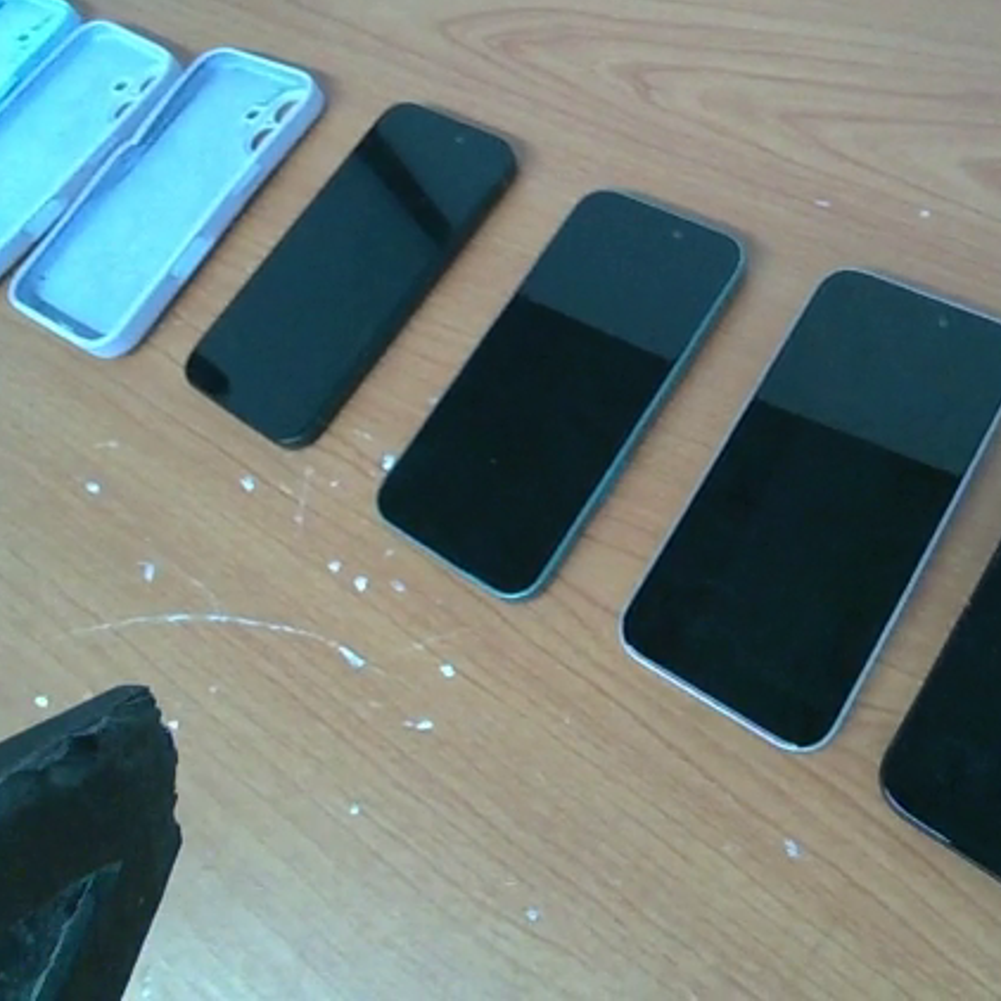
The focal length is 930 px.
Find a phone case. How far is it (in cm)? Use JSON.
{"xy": [148, 219], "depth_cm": 40.2}
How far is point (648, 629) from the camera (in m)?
0.279
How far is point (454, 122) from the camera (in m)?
0.377
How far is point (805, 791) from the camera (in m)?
0.257
